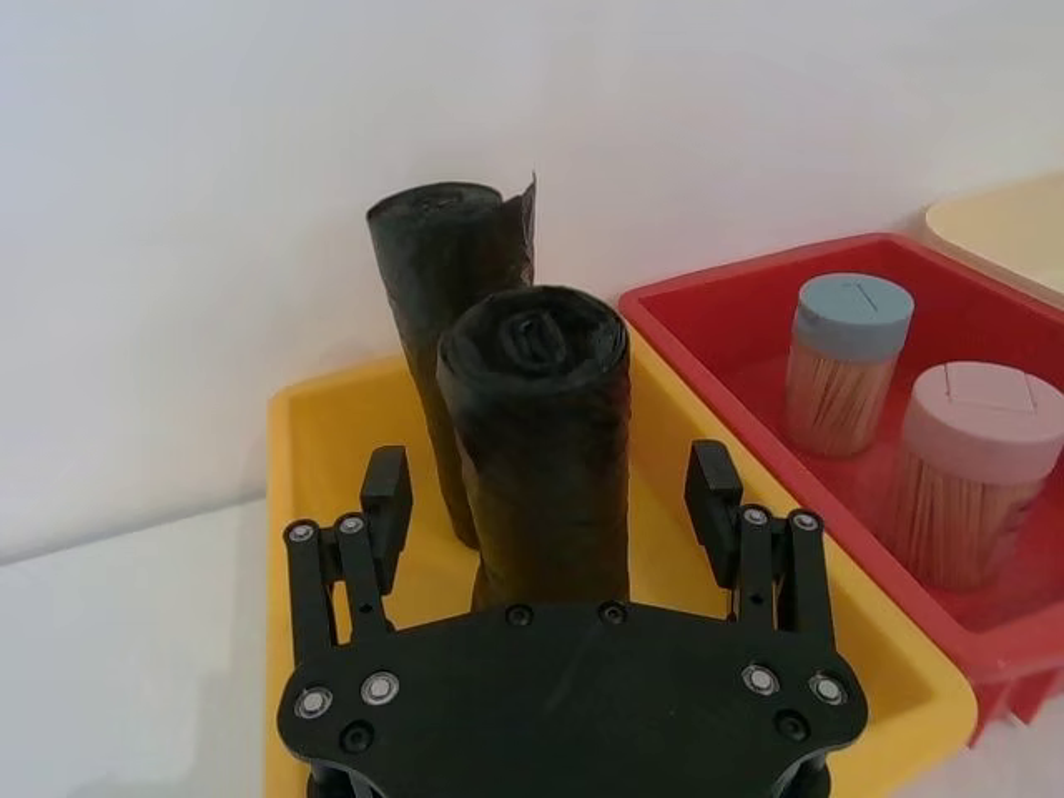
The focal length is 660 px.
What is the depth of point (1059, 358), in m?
0.309
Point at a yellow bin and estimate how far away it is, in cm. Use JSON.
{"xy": [330, 419], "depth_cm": 32.8}
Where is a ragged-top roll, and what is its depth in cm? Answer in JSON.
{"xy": [534, 364], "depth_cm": 15.4}
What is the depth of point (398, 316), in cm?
26.1
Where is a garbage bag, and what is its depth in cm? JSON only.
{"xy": [453, 245], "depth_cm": 22.6}
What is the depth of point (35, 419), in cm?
30.3
